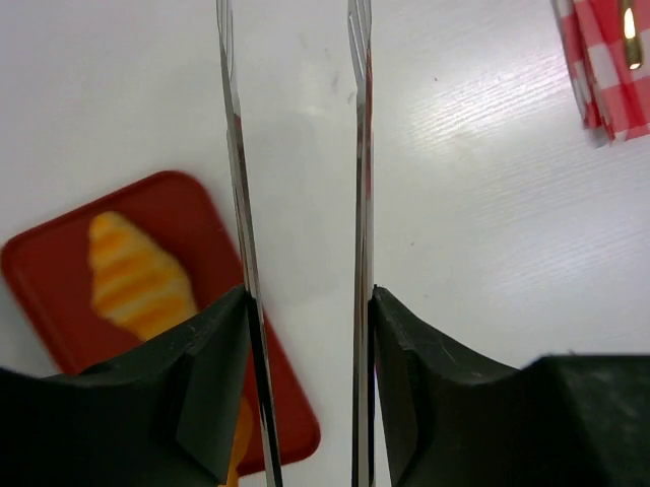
In this photo, of pixel x=408, y=470 and the cloth at x=609, y=71, the more distant one is the cloth at x=609, y=71.
The camera is separated from the red tray at x=198, y=218 by 34.0 cm.
The camera's distance to the bread at x=137, y=279 comes out to 33.3 cm.
The camera sees pixel x=205, y=100 at a depth of 31.4 cm.
The depth gap between pixel x=445, y=455 and the farther pixel x=448, y=85 is 23.6 cm.
